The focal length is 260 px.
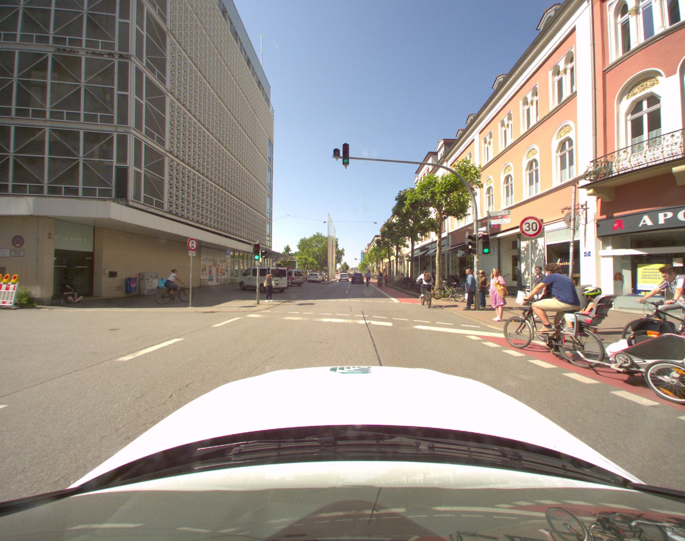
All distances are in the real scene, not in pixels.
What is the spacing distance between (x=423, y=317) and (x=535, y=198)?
11.2m

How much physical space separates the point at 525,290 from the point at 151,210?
20003 millimetres

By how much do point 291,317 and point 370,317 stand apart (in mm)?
2726

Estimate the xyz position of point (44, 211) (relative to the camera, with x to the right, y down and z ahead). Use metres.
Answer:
(-13.17, -2.47, 11.16)

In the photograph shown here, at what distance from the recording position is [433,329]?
6759 mm

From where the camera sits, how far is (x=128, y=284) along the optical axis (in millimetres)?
15480

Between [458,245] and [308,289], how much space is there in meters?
14.6

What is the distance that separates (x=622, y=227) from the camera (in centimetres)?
993

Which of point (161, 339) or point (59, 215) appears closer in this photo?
point (161, 339)

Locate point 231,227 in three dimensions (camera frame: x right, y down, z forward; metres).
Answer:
(-12.22, -4.32, 27.15)

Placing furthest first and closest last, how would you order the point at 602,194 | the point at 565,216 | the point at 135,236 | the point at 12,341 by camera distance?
1. the point at 135,236
2. the point at 565,216
3. the point at 602,194
4. the point at 12,341

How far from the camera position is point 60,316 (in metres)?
9.30

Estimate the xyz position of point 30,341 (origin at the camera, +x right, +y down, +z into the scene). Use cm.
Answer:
(-728, 165, 588)

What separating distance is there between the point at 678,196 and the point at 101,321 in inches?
775

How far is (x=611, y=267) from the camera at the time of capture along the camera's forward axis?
34.6 feet

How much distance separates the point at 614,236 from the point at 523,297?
9404 mm

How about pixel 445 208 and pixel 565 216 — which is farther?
pixel 445 208

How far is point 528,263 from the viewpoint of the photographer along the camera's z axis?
15.3 meters

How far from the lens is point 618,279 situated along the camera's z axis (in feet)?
34.6

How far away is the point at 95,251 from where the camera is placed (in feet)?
46.0

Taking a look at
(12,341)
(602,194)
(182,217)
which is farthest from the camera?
(182,217)

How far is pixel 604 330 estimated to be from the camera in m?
4.03

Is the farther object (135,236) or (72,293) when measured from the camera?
(135,236)
